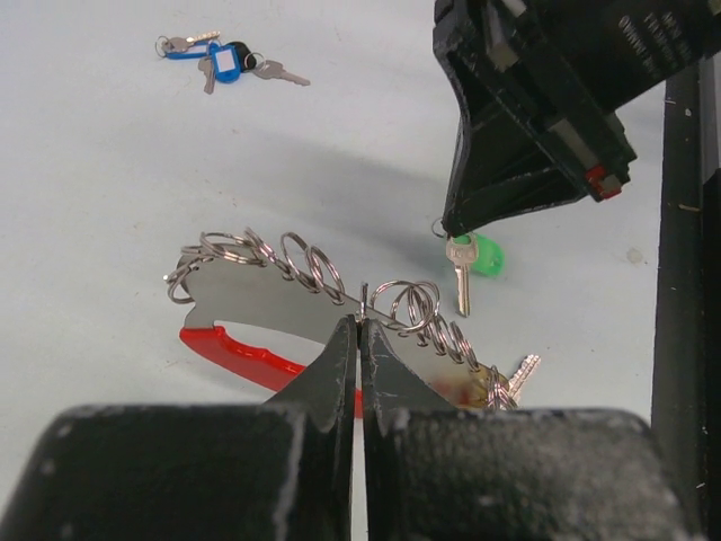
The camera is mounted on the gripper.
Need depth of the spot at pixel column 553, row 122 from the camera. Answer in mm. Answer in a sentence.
The spot at pixel column 553, row 122 sits about 172 mm away.
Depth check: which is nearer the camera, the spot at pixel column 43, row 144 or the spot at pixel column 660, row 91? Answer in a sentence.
The spot at pixel column 43, row 144 is nearer the lens.
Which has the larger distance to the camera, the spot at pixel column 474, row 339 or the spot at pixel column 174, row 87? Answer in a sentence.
The spot at pixel column 174, row 87 is further away.
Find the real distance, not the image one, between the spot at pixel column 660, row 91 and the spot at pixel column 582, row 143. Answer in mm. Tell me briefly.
Approximately 304 mm.
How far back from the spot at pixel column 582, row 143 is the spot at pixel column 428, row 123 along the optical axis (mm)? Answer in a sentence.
My estimate is 188 mm.
